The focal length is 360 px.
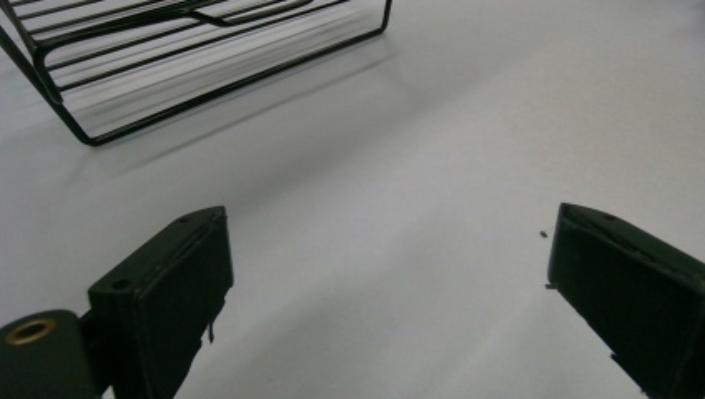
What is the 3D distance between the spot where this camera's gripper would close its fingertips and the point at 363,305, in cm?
4.0

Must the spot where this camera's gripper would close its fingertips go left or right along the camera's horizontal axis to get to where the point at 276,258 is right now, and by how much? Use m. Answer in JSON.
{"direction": "left", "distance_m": 0.040}

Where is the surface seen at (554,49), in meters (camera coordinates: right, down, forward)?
(0.143, -0.106, 0.252)

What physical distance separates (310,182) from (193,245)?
98mm

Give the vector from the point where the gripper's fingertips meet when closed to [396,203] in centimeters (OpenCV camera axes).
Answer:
(1.0, -0.4, 5.1)

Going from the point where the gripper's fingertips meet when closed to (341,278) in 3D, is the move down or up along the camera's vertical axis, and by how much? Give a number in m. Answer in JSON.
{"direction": "down", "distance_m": 0.024}

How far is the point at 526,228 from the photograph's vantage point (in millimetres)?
159

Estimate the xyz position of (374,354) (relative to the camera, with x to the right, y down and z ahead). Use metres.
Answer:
(0.008, 0.054, 0.123)

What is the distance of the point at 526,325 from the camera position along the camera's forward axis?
13.2 centimetres

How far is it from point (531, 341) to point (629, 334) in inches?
2.51

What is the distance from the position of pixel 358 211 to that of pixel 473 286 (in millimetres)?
56

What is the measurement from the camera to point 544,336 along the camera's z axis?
0.130 m

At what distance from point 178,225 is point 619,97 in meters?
0.258

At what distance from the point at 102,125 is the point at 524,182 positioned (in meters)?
0.215

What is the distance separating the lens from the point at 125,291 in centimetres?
5.7

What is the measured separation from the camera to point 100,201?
15.5 cm

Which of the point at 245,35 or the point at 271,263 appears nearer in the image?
the point at 271,263

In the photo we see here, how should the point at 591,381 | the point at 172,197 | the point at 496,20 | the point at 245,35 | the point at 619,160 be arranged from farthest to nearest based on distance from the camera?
the point at 496,20
the point at 245,35
the point at 619,160
the point at 172,197
the point at 591,381

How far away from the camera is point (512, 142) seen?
192mm

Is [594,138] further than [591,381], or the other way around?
[594,138]

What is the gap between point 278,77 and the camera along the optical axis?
216 mm

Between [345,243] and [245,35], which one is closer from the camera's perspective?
[345,243]

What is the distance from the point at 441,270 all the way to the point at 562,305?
4.7cm

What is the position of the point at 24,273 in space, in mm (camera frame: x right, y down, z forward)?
(-123, 28, 134)

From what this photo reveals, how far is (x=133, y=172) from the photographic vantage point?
16.7 centimetres

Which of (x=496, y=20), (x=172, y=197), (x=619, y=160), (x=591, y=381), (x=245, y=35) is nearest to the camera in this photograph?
(x=591, y=381)

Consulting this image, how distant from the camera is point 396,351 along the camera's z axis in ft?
0.409
